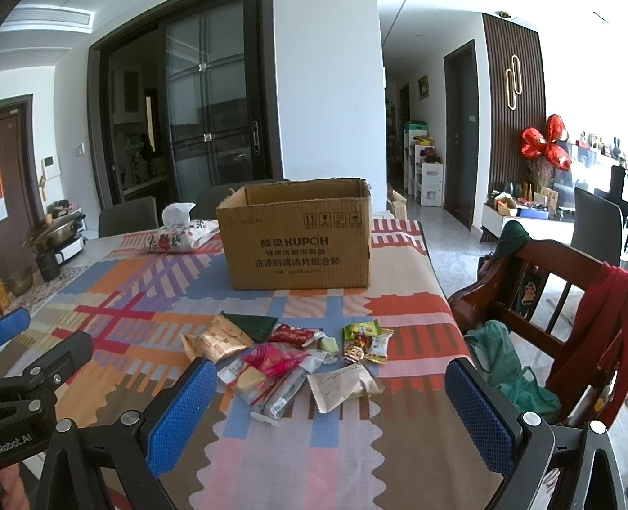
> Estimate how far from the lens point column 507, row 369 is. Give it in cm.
Roughly 36.9 centimeters from the viewpoint.
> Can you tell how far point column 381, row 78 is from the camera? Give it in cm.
The depth is 127.0 centimeters.
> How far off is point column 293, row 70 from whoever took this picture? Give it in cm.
Maybe 128.7 centimeters.
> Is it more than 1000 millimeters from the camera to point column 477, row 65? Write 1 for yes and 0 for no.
1
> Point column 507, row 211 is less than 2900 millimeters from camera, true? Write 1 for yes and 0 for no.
1
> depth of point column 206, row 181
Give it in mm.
Roughly 1714 millimeters.
